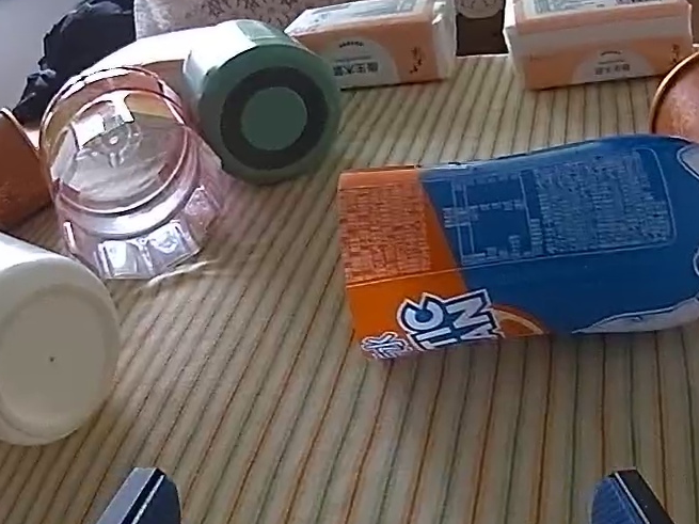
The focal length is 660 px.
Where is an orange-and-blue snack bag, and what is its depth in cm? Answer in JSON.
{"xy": [614, 233], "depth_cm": 18.6}
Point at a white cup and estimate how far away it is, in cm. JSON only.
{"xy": [3, 324], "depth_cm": 19.3}
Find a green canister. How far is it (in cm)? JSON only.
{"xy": [264, 98], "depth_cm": 31.9}
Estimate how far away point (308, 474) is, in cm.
20.6
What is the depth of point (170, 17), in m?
1.130
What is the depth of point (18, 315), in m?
0.197
